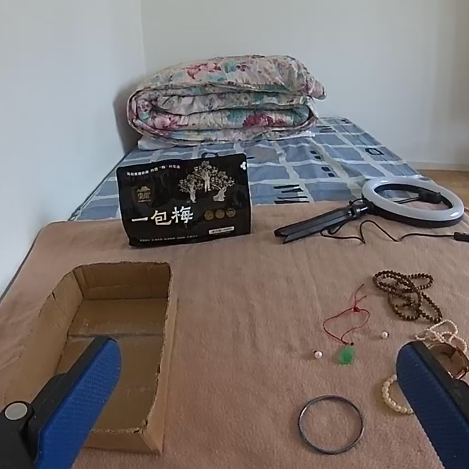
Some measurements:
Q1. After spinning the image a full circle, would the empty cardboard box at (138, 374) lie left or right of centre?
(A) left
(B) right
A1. A

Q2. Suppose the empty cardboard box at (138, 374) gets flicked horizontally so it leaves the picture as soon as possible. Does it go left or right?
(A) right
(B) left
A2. B

